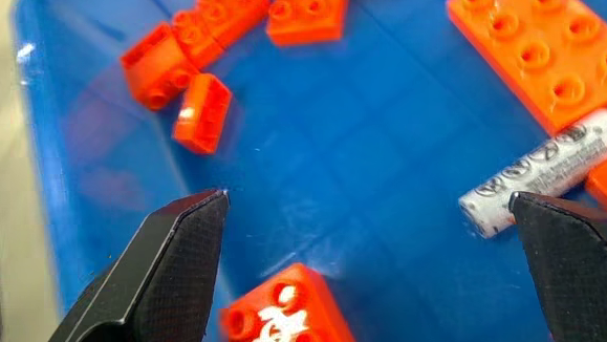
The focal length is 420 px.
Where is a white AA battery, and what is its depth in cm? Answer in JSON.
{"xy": [562, 161], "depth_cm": 11.5}
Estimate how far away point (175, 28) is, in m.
0.200
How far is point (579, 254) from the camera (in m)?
0.075
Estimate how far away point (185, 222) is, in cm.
7.7
